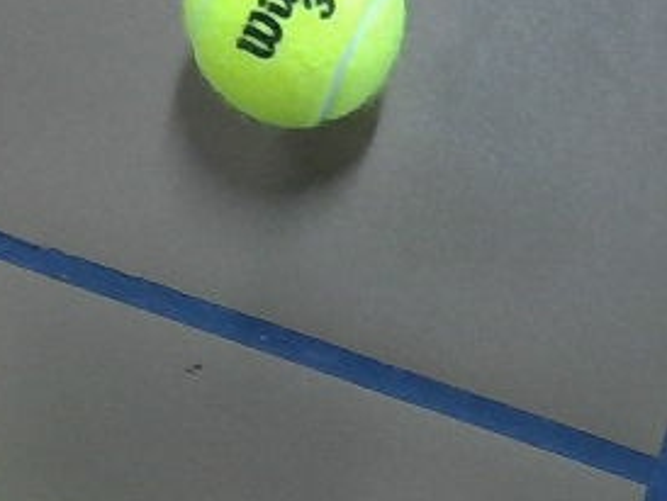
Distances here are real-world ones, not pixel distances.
Measure how far point [45, 23] and point [230, 115] are from each other. -> 0.072 metres
What is the depth value of point [529, 166]? -> 0.385 metres
I'd like the distance from the camera to point [203, 183]. -> 0.387 metres
What depth would a depth sensor at the camera report for point [98, 475]? -> 0.369 metres
Length of the straight line joining point [98, 475] and point [244, 494]? -> 0.049 metres
How far off is point [502, 395] from whoever took this picture? -> 0.370 metres
